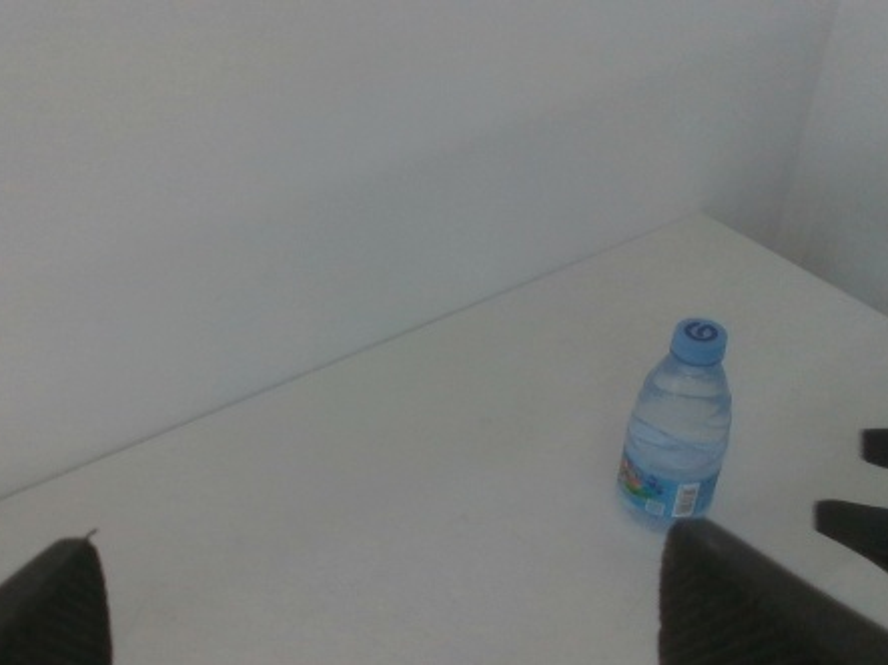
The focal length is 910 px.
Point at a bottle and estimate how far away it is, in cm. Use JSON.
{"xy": [680, 421], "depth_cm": 56.4}
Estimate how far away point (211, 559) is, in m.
0.649
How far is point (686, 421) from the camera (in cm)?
56.4
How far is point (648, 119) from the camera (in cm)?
84.7
